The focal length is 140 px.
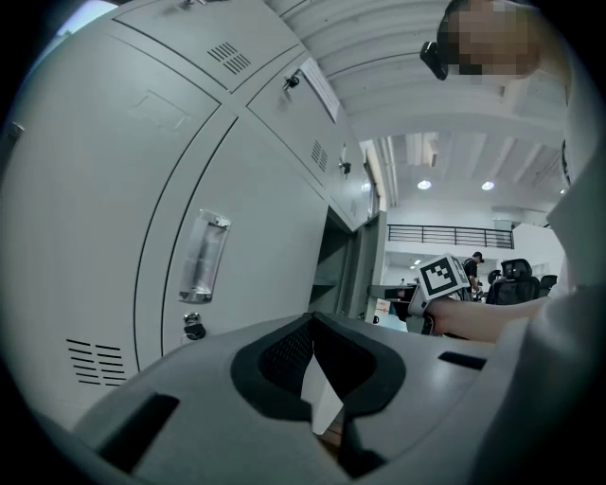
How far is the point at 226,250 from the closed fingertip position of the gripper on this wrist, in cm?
13.4

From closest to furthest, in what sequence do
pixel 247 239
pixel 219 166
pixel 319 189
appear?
1. pixel 219 166
2. pixel 247 239
3. pixel 319 189

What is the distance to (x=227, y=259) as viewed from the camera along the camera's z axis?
173 millimetres

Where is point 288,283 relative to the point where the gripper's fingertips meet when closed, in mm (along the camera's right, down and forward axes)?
(-43, 27, 162)

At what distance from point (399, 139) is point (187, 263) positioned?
211.97 inches

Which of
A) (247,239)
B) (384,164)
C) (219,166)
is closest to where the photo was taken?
(219,166)

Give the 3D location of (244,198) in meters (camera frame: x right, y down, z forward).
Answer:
(-0.086, -0.062, 0.187)

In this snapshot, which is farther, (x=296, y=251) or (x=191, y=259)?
(x=296, y=251)

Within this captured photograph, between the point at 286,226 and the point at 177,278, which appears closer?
the point at 177,278

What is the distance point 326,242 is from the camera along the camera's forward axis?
0.683 metres

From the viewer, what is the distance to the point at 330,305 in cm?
58.6

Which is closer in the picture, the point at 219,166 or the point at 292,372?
the point at 292,372

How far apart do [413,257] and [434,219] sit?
180.7cm

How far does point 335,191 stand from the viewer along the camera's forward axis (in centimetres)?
42.0

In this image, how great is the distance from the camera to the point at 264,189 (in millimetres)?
214

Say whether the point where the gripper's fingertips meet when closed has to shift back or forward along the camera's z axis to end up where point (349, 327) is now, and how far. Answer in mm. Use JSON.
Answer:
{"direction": "back", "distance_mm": 28}

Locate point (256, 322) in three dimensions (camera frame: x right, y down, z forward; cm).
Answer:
(-8.2, 13.1, 21.1)

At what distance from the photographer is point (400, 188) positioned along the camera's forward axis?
523.5 cm

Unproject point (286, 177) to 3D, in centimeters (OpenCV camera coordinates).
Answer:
(-3.6, -12.0, 24.9)

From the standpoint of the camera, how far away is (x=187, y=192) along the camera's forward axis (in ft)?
0.417

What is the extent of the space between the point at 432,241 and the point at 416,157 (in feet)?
10.882

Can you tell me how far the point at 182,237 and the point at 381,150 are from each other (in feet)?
16.884

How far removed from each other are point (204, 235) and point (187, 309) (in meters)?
0.090

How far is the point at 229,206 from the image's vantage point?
0.558 feet

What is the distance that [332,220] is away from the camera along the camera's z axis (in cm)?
47.7

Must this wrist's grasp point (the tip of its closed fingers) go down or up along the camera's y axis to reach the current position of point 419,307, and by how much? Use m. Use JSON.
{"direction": "down", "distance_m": 0.056}

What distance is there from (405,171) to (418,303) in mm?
5967
